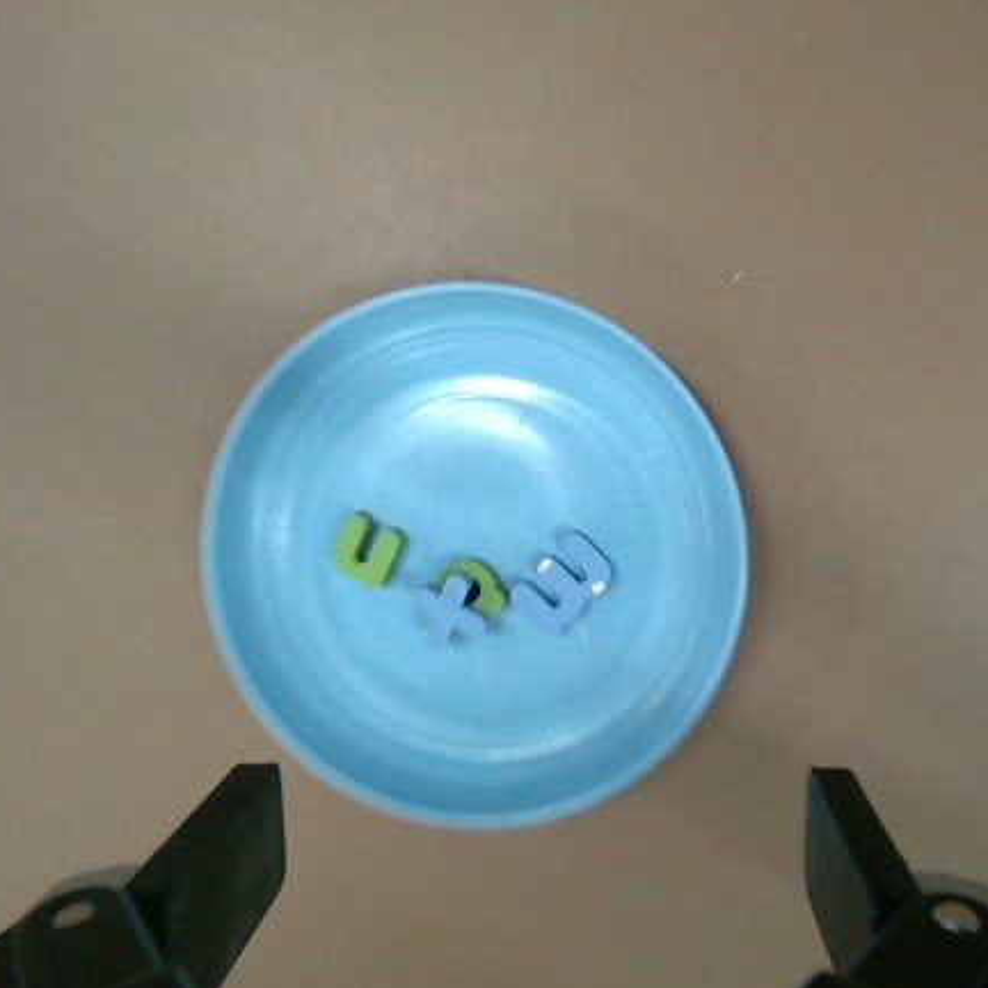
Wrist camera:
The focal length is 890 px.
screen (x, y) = Not in frame.
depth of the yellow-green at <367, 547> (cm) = 34.4
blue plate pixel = <472, 552>
